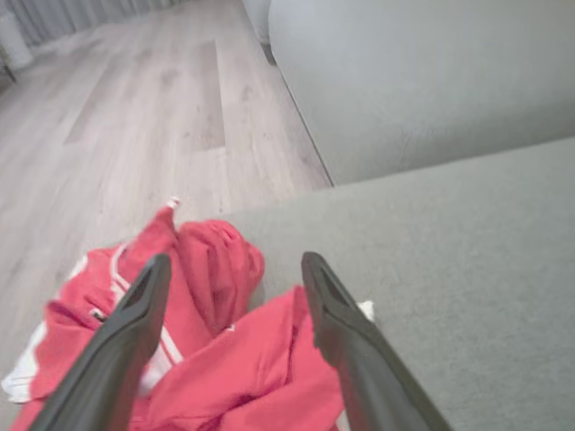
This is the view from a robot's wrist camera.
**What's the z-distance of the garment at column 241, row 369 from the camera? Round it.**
Around 0.20 m

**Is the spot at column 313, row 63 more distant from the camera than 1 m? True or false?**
False

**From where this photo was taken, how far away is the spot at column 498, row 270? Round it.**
Around 0.27 m

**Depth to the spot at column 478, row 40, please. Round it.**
Around 0.60 m

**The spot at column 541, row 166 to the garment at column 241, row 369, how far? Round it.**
Around 0.36 m

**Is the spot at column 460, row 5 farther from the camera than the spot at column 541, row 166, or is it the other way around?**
The spot at column 460, row 5

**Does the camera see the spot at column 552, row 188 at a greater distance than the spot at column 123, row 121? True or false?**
False

